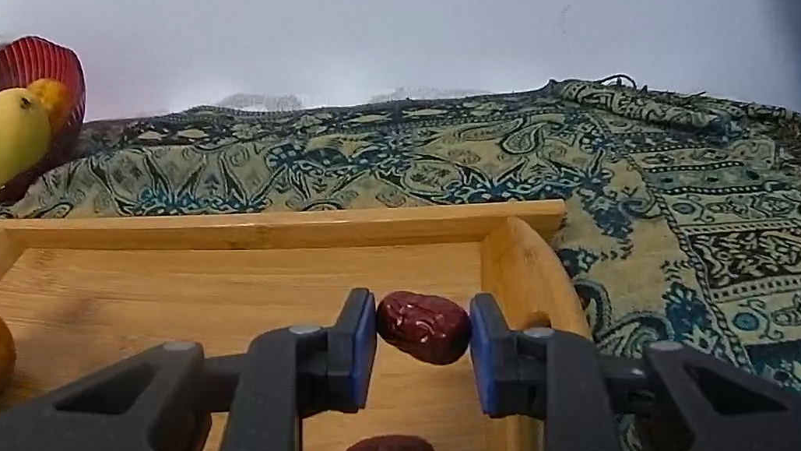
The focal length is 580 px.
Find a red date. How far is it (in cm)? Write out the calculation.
Pixel: (428, 327)
Endpoints: (416, 357), (428, 295)
Span in the image = sqrt((428 - 416)**2 + (357 - 295)**2) = 63 px
Actual span ~ 1.5 cm
Distance from the camera = focal length * actual span / span in the image = 580 * 1.5 / 63 = 13.8 cm
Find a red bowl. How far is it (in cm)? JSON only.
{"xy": [26, 60], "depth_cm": 51.2}
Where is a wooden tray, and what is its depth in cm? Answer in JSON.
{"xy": [86, 295], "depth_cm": 28.3}
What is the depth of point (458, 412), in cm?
20.7
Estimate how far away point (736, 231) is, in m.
0.304
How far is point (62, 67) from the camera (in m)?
0.490
